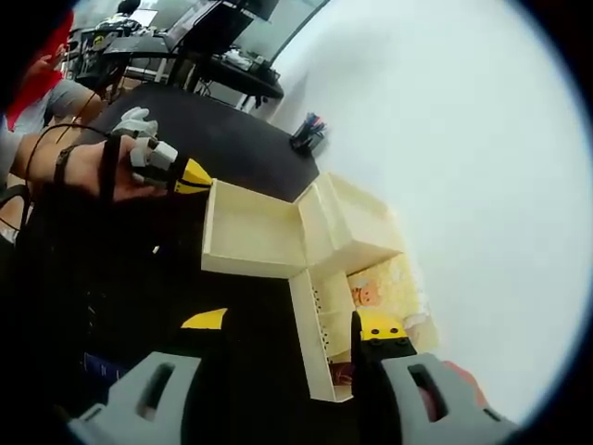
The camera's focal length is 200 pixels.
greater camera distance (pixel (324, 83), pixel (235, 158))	pixel (324, 83)
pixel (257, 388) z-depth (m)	0.19
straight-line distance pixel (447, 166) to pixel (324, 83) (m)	0.73
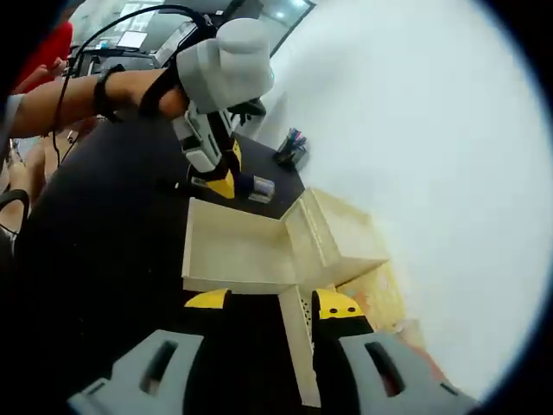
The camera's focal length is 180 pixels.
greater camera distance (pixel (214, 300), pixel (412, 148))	pixel (412, 148)
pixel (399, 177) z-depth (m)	0.35
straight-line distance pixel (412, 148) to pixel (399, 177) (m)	0.08
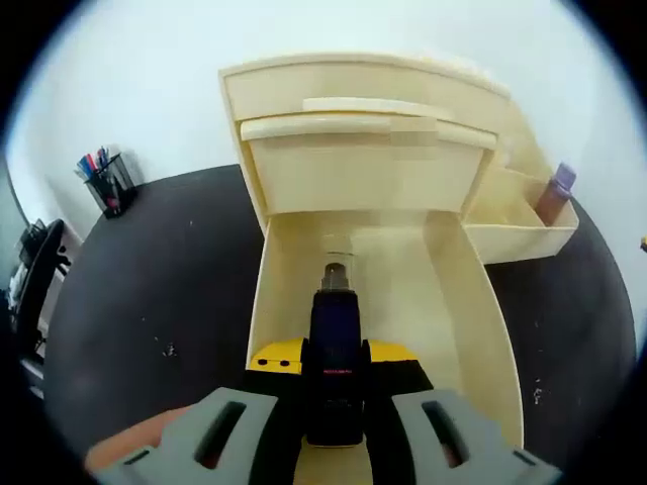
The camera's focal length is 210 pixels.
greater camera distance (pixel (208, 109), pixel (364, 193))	pixel (208, 109)
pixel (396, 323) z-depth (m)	0.13
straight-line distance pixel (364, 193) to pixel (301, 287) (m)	0.08
